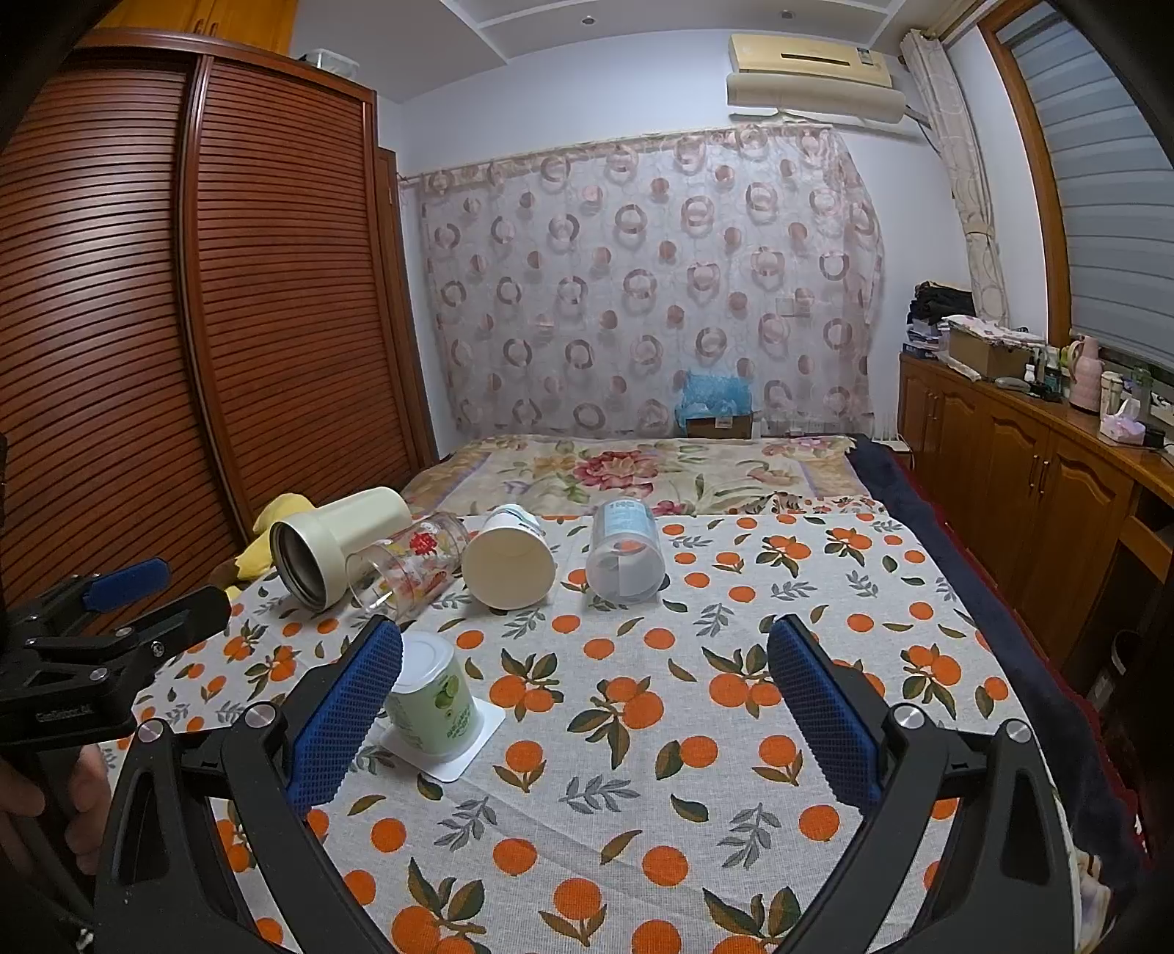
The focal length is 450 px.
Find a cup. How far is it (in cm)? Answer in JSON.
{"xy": [511, 568], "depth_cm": 33.6}
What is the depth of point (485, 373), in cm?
231.7
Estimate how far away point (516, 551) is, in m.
0.333
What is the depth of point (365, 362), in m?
1.219
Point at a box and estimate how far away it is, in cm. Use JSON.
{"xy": [739, 425], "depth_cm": 193.2}
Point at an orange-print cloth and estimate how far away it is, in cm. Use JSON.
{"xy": [650, 800], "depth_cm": 18.4}
